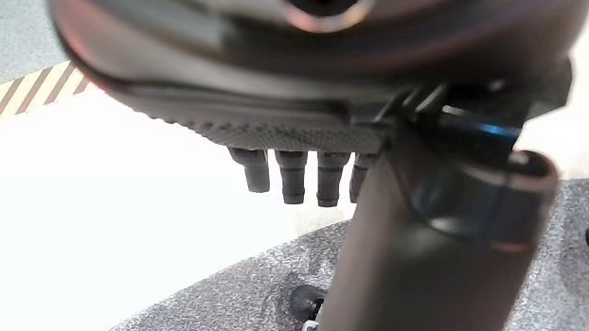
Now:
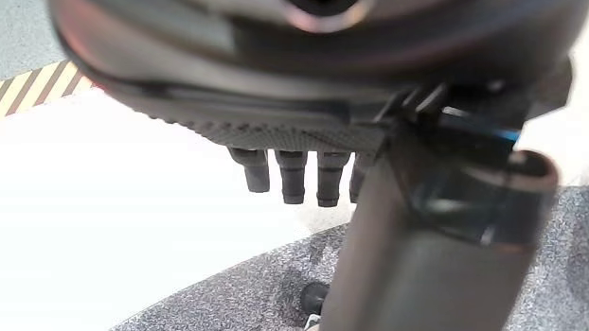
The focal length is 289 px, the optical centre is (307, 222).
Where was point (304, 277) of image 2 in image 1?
[293, 280]
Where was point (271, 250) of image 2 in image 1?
[258, 253]
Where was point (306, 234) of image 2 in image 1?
[294, 235]
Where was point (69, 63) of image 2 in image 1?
[52, 71]
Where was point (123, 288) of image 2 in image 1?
[106, 297]
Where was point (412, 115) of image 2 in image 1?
on the gripper
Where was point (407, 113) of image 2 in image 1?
on the gripper
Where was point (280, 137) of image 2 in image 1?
on the gripper
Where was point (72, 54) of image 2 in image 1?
on the gripper
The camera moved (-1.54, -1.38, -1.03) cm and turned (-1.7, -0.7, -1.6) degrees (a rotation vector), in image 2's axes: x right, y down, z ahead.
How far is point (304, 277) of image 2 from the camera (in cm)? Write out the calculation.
In image 1: (293, 280)
Lens distortion: small
Corrected for the turn = (293, 280) rotated by (1.7, 0.7, 1.6) degrees = (295, 271)
Disparity in x = 295 - 304 = -9 px, too small to triangulate
Estimated depth ≈ 51.6 cm
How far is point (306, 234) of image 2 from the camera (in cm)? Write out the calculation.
In image 1: (294, 235)
Lens distortion: small
Corrected for the turn = (294, 235) rotated by (1.7, 0.7, 1.6) degrees = (297, 226)
Disparity in x = 297 - 306 = -9 px, too small to triangulate
Estimated depth ≈ 52.6 cm
